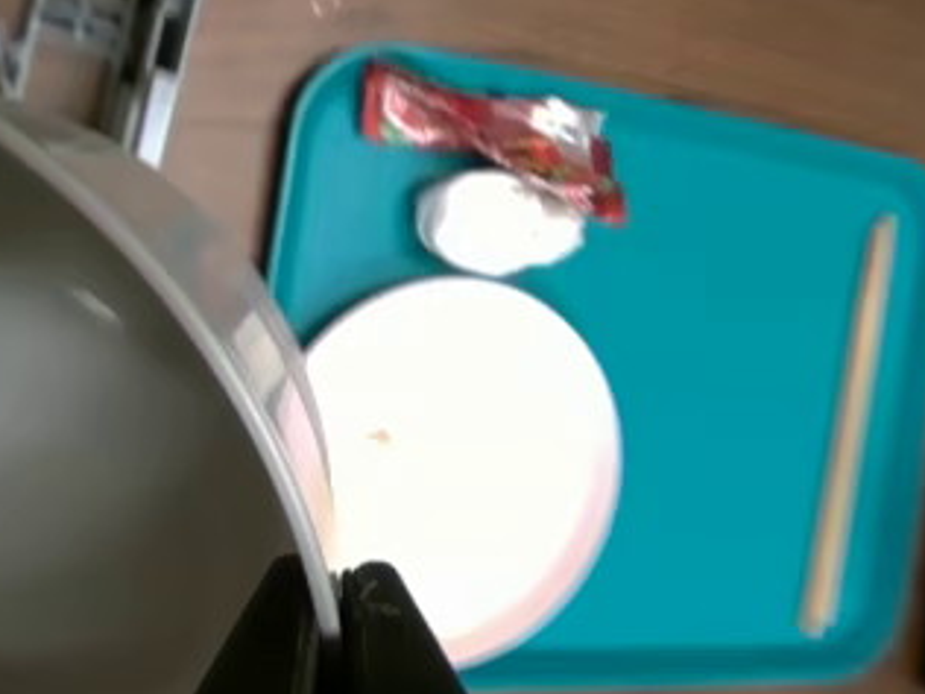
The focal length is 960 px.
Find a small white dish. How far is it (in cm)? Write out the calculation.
Location: (458, 379)
Endpoints: (448, 280), (496, 655)
Apparent size = √((496 - 448)² + (655 - 280)²) = 378 px
True size ≈ 19.0 cm
Distance = focal length × true size / apparent size = 960 × 19.0 / 378 = 48.3 cm
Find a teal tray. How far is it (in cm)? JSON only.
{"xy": [703, 294], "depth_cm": 51.6}
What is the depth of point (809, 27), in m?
0.529
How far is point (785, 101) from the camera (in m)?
0.528
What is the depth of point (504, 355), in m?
0.465
